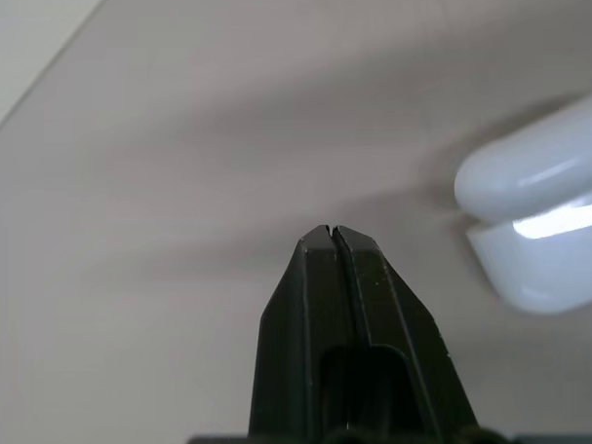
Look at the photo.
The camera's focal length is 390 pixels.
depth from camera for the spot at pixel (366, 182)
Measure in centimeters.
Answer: approx. 10.8 centimeters
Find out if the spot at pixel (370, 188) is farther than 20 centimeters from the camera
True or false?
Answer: false
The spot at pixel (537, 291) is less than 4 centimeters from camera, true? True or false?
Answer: false
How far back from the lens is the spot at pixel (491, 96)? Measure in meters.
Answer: approx. 0.097 meters
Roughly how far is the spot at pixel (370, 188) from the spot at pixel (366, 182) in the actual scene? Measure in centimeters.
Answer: approx. 0.2 centimeters
